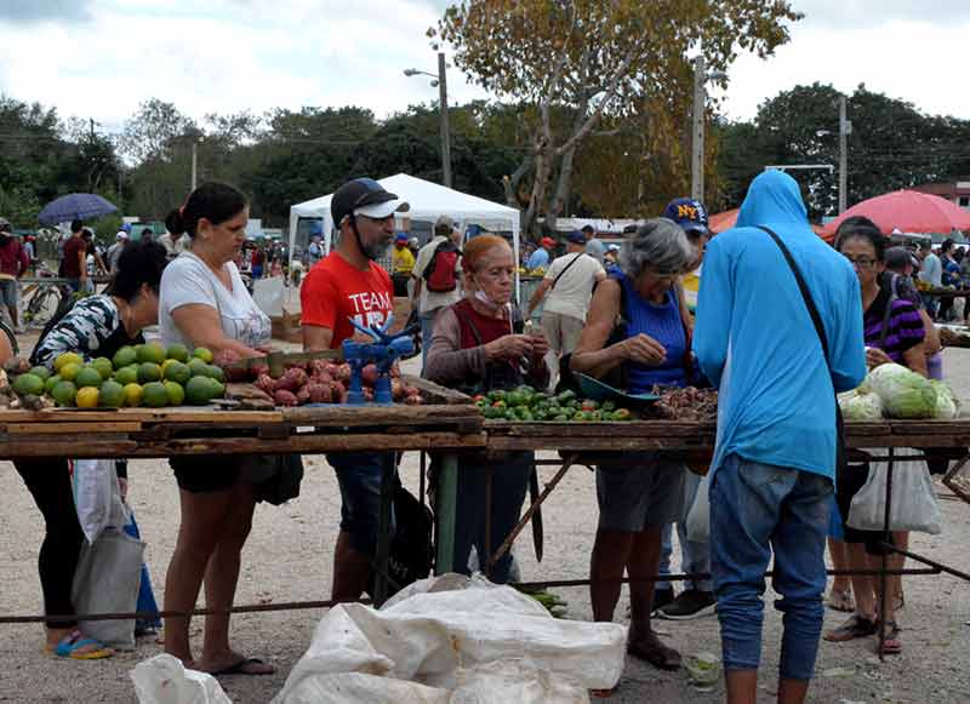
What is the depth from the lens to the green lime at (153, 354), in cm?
417.6
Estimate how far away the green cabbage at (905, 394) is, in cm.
476.6
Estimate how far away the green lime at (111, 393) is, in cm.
387.8
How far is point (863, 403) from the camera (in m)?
4.711
